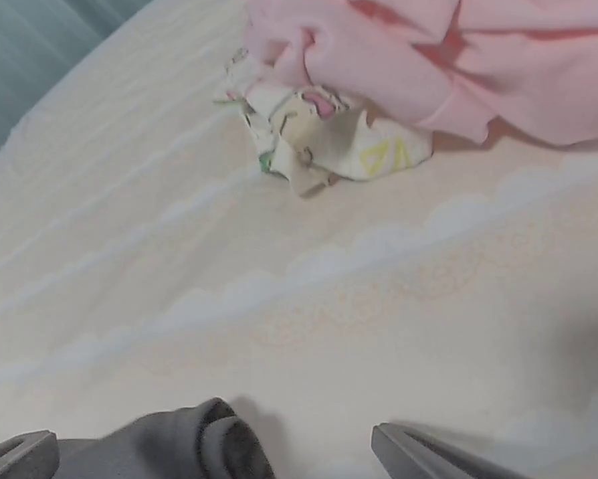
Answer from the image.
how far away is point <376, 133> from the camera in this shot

0.142 meters

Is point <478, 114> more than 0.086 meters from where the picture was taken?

yes

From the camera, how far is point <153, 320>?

0.161 meters

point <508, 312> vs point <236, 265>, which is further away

point <236, 265>

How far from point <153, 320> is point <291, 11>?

0.159 meters

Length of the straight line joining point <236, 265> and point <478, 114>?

0.117 meters

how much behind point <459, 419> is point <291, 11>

0.045 meters

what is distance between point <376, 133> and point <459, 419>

0.106 meters

